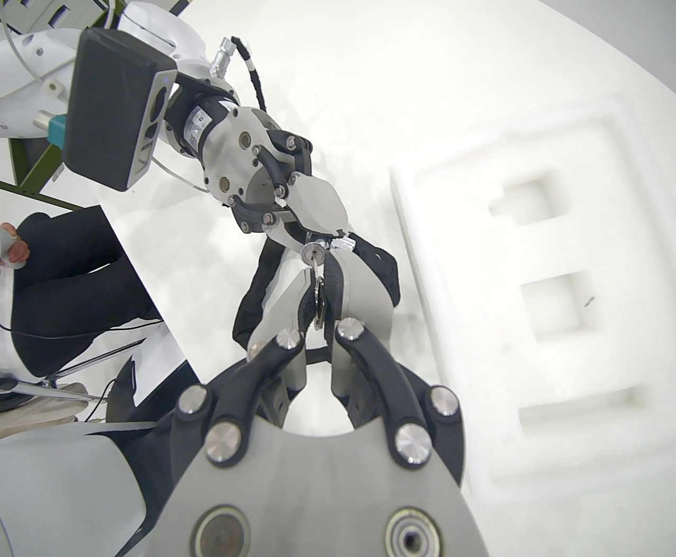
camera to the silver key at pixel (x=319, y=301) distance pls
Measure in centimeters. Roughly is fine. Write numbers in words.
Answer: Twelve centimetres
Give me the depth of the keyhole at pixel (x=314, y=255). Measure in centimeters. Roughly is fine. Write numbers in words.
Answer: Eighteen centimetres
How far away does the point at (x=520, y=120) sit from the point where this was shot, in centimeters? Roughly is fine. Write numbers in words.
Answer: Twenty centimetres
